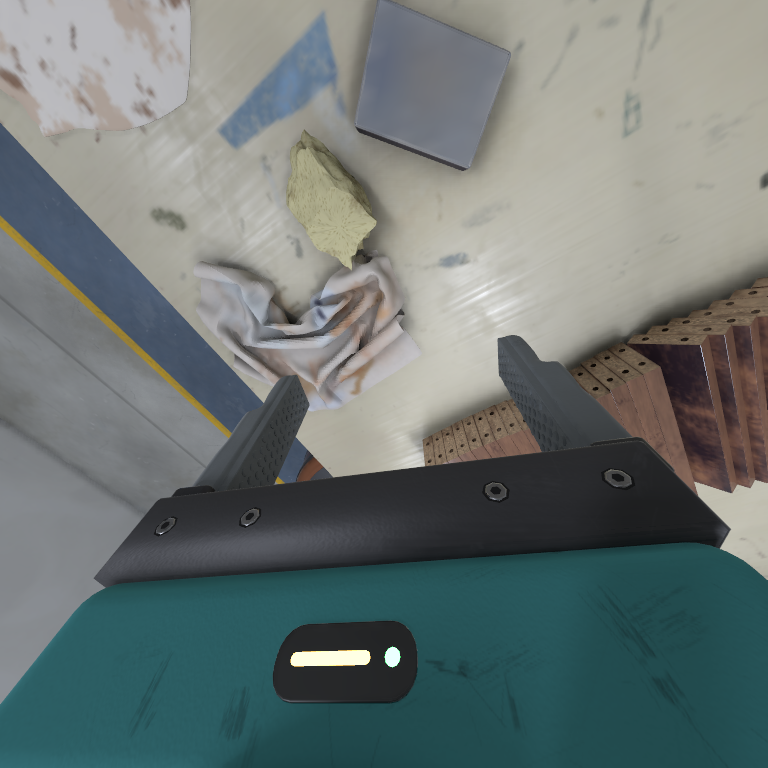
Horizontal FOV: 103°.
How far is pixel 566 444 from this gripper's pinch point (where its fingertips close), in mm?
86

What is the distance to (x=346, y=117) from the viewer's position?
0.253 m

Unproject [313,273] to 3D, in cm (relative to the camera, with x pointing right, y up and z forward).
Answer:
(-7.4, 11.7, 31.9)

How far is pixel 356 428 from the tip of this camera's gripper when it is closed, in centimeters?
28.5

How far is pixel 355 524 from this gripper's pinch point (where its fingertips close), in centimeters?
10.1

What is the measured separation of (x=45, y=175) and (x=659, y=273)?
168.5 cm

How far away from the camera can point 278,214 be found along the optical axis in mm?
292

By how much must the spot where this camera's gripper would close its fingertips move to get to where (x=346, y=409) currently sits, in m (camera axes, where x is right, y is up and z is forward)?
(-0.057, -0.040, 0.257)

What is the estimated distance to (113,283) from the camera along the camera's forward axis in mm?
1193

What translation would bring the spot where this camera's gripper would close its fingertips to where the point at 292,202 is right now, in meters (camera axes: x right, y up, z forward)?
(-0.088, 0.158, 0.119)

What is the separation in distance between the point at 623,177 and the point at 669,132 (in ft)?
0.129

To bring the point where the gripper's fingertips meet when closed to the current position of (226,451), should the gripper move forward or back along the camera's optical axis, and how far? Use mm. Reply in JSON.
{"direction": "back", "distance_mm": 44}

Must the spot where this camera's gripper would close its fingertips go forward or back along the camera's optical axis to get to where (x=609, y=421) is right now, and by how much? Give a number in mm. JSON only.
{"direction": "back", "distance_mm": 71}

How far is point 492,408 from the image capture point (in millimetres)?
391

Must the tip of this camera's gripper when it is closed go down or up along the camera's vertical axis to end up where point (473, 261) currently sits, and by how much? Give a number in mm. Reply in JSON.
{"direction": "up", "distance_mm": 119}

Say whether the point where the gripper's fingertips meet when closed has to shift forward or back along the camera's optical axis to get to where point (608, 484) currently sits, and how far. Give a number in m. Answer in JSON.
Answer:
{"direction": "back", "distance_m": 0.100}

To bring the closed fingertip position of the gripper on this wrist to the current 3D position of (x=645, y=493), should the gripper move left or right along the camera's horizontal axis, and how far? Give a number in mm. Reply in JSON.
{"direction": "right", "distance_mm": 37}

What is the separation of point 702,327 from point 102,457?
241.5 cm

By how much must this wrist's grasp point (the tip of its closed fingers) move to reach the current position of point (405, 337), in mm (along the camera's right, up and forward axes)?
(19, 49, 199)

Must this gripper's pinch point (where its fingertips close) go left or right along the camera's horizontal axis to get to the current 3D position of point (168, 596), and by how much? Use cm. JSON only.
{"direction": "left", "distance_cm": 4.3}
